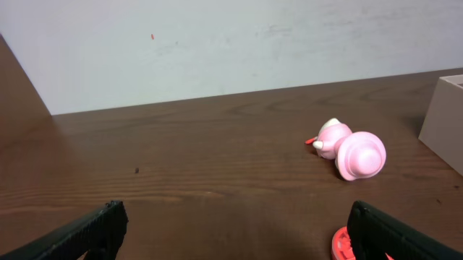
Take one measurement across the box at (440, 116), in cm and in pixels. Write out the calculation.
Actual size ≈ 11.1 cm
Endpoints: (440, 77), (440, 157)
Apparent size = 157 − 77 = 80 px
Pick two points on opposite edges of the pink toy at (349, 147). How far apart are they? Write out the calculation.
Actual size ≈ 9.6 cm
Endpoints: (324, 124), (377, 172)
Apparent size = √((377 − 324)² + (172 − 124)²) = 72 px
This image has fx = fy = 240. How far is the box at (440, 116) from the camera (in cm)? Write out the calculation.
Depth = focal length × actual size ÷ apparent size = 240 × 11.1 ÷ 80 = 33.3 cm
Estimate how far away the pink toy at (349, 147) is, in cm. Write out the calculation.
Depth = focal length × actual size ÷ apparent size = 240 × 9.6 ÷ 72 = 32.0 cm
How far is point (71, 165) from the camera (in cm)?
44.2
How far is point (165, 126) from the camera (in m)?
0.521
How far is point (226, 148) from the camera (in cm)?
42.1
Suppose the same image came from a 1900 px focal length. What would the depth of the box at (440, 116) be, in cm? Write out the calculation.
Depth = focal length × actual size ÷ apparent size = 1900 × 11.1 ÷ 80 = 263.6 cm
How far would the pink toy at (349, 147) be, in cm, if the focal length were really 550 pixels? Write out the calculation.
Depth = focal length × actual size ÷ apparent size = 550 × 9.6 ÷ 72 = 73.3 cm
